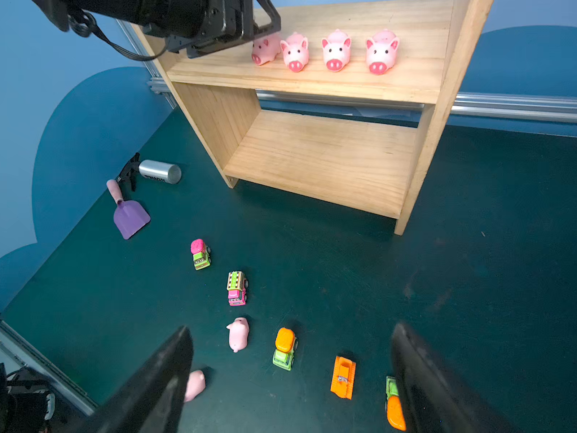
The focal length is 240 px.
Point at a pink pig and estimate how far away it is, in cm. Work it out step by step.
Location: (338, 42)
Edge pixels: (322, 50), (349, 50)
Span in the image = 349 - 322 = 27 px
Physical span ≈ 3.0 cm
Distance from the camera = focal length * physical span / span in the image = 240 * 3.0 / 27 = 26.7 cm
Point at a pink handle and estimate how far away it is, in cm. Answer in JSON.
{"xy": [111, 184], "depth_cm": 65.2}
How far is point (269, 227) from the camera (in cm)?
51.5
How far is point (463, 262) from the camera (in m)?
0.41
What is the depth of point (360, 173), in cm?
46.3
